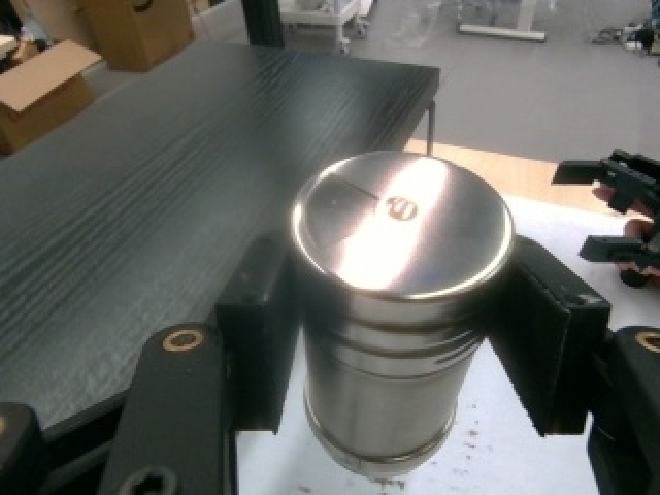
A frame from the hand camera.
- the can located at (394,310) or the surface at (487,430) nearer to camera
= can located at (394,310)
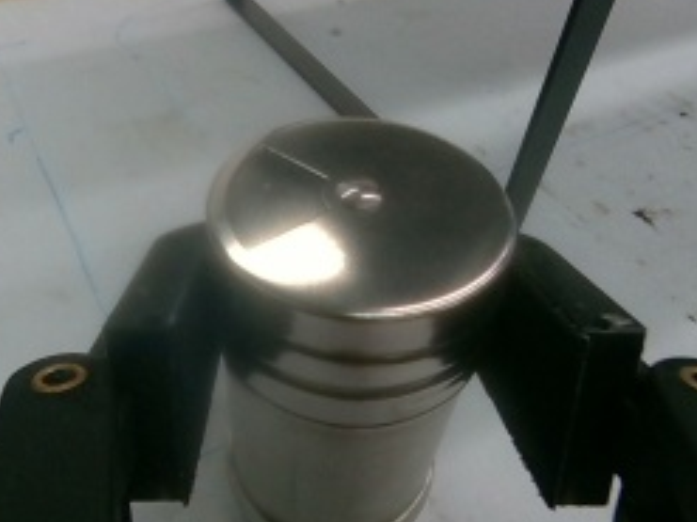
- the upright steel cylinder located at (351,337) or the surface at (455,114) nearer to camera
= upright steel cylinder located at (351,337)
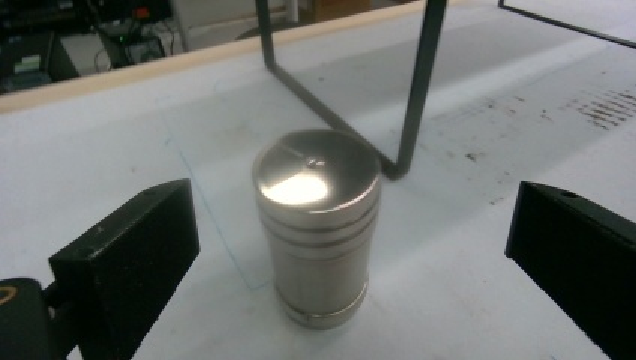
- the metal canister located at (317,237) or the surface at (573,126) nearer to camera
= metal canister located at (317,237)
